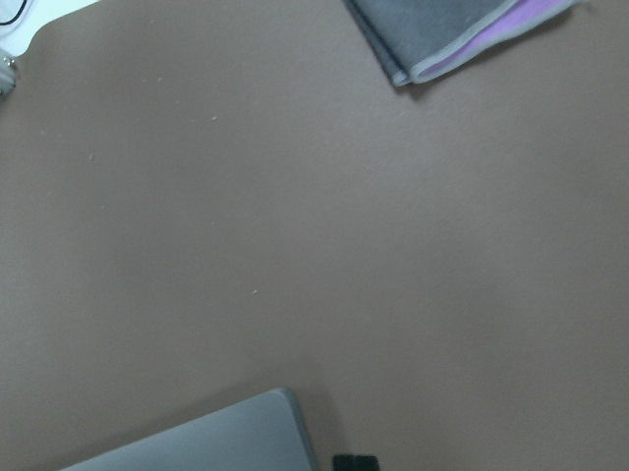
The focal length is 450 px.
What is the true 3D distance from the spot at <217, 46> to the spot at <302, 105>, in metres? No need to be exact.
Approximately 0.08 m.
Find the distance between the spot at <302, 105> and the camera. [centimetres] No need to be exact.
Roughly 29 cm from the viewpoint.
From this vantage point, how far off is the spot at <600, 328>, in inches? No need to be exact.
That's 9 in.
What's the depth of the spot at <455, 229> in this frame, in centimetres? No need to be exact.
Depth: 25 cm.
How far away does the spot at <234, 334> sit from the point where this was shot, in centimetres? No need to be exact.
About 27 cm from the camera.
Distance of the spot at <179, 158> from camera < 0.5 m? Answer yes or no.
Yes
